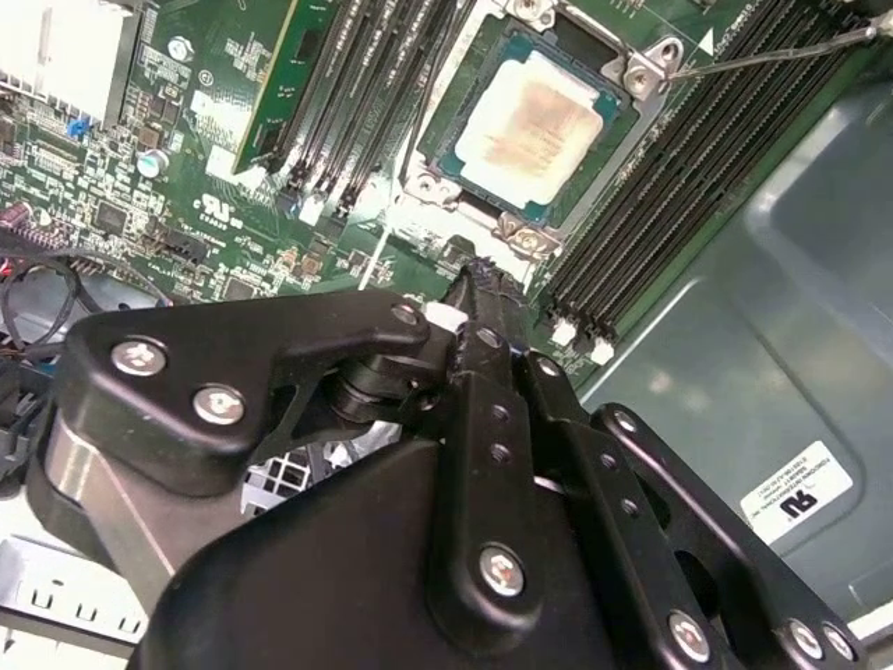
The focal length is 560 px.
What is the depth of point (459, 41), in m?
0.188
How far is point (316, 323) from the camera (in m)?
0.097
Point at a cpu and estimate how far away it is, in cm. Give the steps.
Pixel: (537, 124)
Endpoints: (489, 191), (568, 73)
Size in the image = √((568 - 489)² + (191 - 73)²) = 142 px
Real size ≈ 4.9 cm
Distance from the camera = focal length × real size / size in the image = 560 × 4.9 / 142 = 19.3 cm
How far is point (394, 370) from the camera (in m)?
0.107
